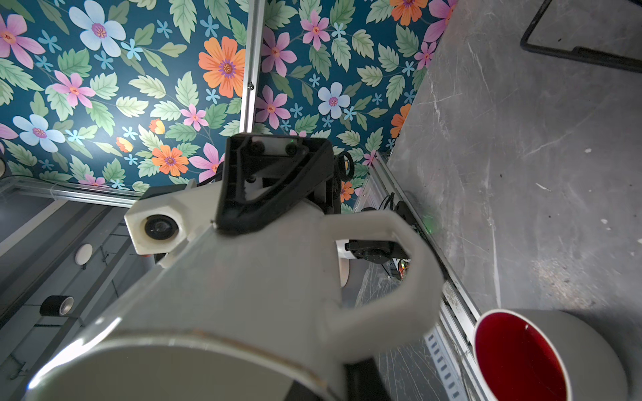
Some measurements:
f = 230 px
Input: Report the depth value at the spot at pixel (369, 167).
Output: It's 73.2 centimeters away.
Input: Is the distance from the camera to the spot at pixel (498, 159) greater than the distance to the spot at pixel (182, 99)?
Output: No
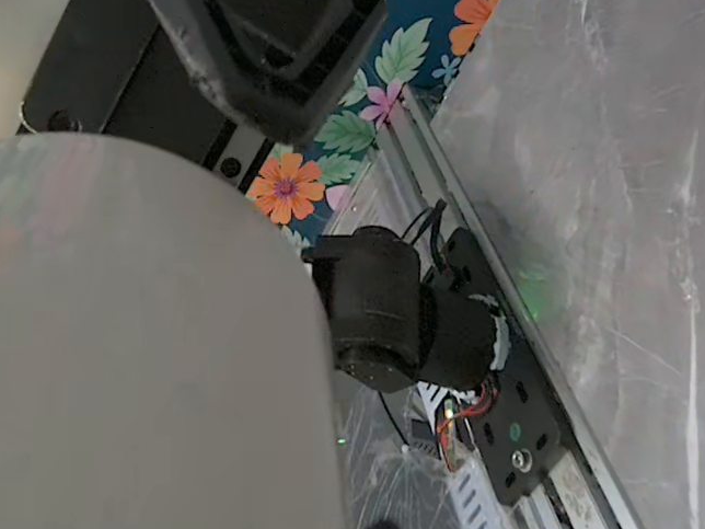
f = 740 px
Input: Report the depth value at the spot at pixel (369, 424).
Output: It's 67.4 centimeters away.
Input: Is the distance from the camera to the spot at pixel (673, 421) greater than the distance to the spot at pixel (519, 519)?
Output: No
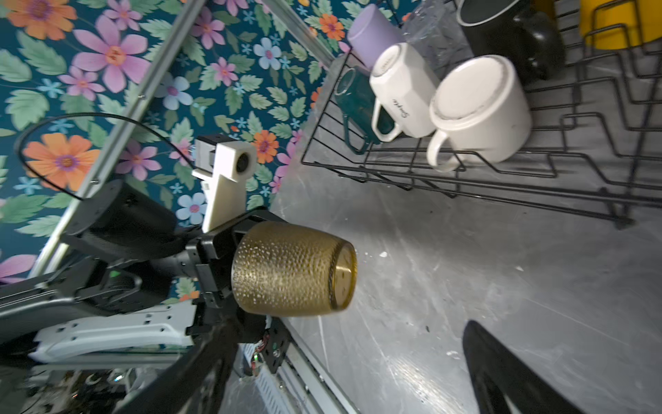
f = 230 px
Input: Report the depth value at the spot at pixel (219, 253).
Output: It's 21.2 centimeters away.
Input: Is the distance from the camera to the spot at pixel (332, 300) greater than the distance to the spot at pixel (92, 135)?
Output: No
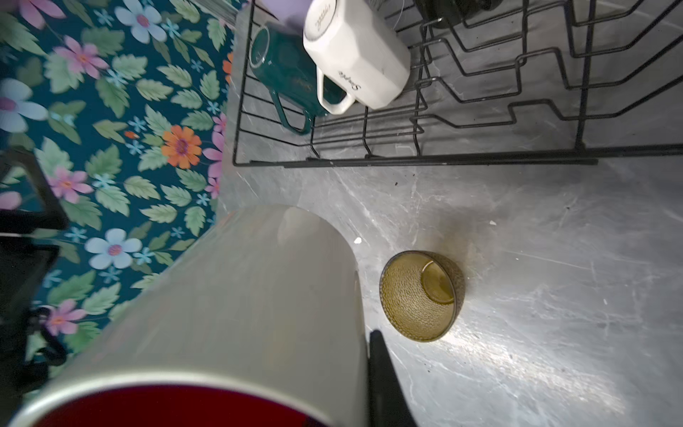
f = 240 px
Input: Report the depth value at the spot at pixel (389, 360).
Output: It's 7.6 centimeters away.
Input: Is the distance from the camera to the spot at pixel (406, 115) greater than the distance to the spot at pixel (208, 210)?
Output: No
